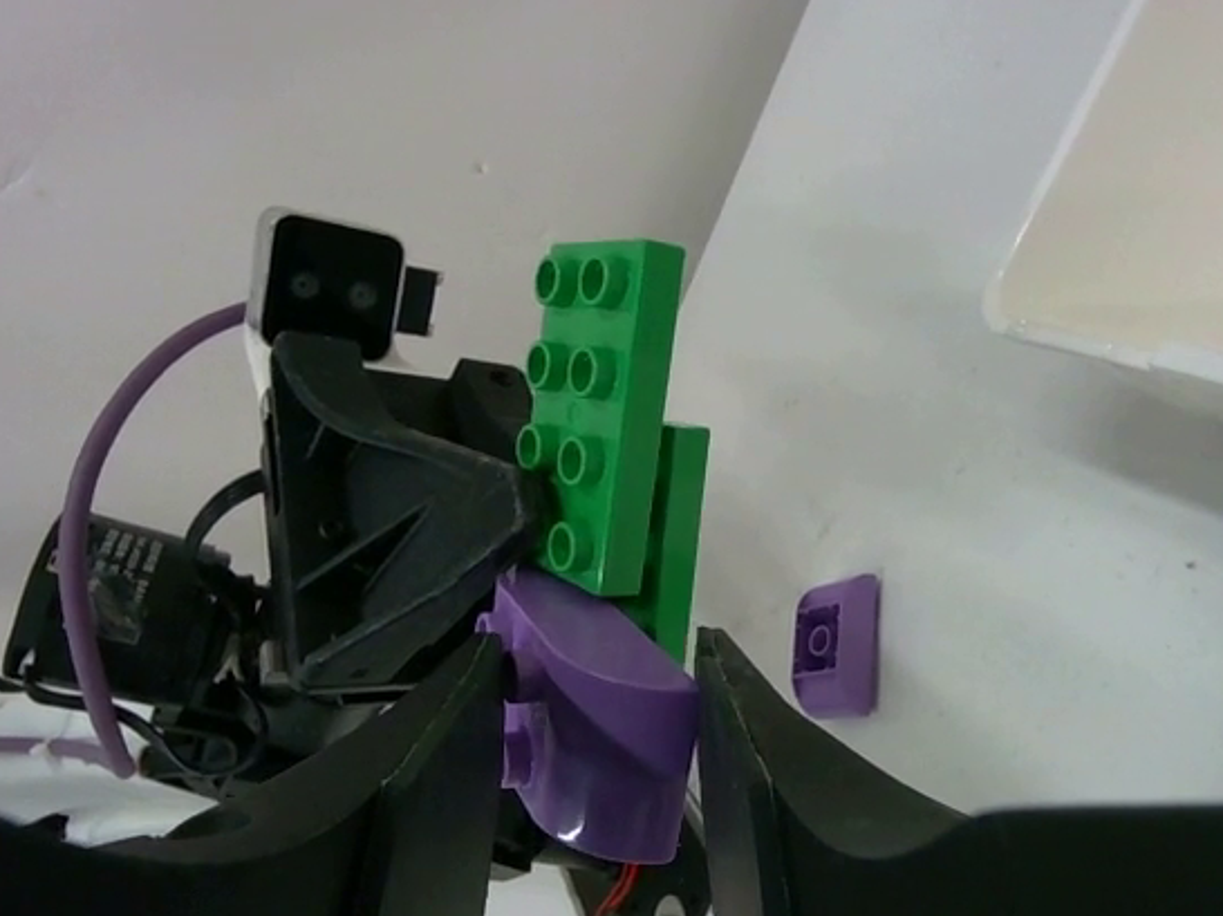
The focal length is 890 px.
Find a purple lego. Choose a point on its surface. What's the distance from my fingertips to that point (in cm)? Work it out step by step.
Where the fingertips would meet: pixel (602, 649), depth ≈ 14.9 cm
Purple lego: pixel (836, 628), depth ≈ 38.3 cm
Ahead = object depth − fingertip depth = 38.3 − 14.9 = 23.4 cm
Right of the fingertips ≈ 9.3 cm
Down from the fingertips ≈ 2.1 cm
Straight-line distance = √(ahead² + right² + down²) = √(23.4² + 9.3² + 2.1²) = 25.3 cm
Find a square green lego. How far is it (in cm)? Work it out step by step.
Position in the image: (596, 370)
Edges: (569, 581), (613, 243)
Size in the image = √((613 − 569)² + (581 − 243)²) = 341 px
True size ≈ 6.2 cm
Depth = focal length × true size / size in the image = 890 × 6.2 / 341 = 16.2 cm
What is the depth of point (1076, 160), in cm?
24.4
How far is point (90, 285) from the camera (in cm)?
60.6
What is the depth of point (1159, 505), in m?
0.288
